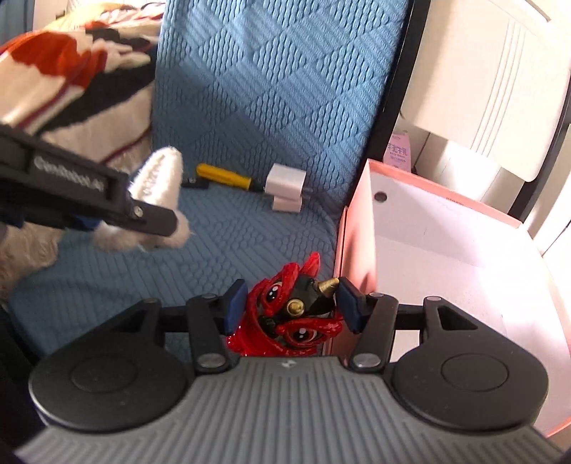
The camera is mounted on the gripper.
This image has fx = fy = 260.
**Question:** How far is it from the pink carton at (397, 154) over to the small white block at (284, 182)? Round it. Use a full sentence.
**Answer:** distance from the pink carton at (397, 154) to the small white block at (284, 182) is roughly 39 inches

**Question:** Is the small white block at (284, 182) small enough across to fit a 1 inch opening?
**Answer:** No.

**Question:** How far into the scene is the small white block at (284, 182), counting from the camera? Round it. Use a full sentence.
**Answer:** The z-distance from the camera to the small white block at (284, 182) is 15 inches.

